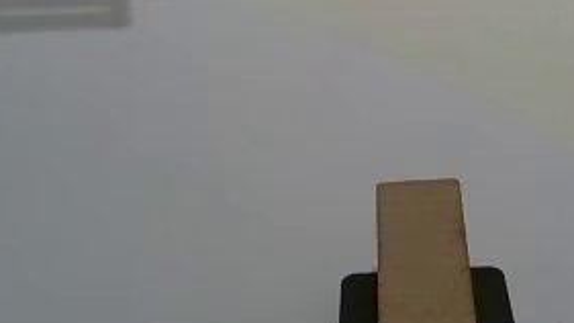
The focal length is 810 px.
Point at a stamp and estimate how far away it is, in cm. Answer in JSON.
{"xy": [425, 234], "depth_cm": 16.1}
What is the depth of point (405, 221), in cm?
16.3
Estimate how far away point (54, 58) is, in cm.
24.1
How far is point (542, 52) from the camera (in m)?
0.267
